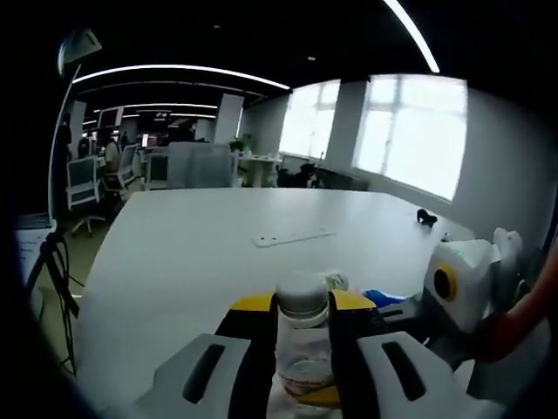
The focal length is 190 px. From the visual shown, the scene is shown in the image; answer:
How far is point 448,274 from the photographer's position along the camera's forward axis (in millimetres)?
85

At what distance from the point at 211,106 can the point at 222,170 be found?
5317 millimetres

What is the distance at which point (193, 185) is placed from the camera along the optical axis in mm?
1014

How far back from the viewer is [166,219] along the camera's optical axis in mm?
482

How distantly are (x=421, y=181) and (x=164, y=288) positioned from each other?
267.8 cm

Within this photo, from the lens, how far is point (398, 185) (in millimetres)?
2285

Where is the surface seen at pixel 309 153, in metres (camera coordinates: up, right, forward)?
(1.292, 0.265, 3.696)

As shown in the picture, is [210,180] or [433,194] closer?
[210,180]

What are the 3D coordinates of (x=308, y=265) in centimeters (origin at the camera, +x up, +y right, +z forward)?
(-11.7, 2.6, 42.1)

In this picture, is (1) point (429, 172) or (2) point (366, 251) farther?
(1) point (429, 172)

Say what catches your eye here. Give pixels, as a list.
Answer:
- clear bottle [302,350]

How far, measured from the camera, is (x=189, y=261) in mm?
340

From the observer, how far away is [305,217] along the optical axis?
2.389 feet

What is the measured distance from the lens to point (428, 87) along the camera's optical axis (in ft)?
5.463

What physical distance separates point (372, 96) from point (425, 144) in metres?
1.250

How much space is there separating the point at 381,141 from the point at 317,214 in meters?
2.354

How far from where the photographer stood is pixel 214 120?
471.1 centimetres

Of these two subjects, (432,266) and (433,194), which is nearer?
(432,266)
